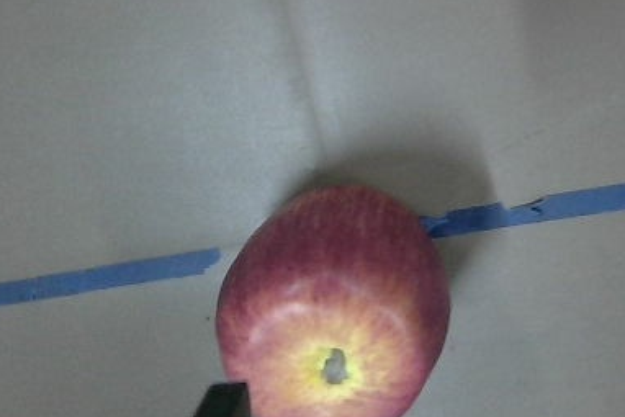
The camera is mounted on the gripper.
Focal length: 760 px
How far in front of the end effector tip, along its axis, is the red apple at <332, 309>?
Approx. 0.066 meters.
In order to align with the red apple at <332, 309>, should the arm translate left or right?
Left.
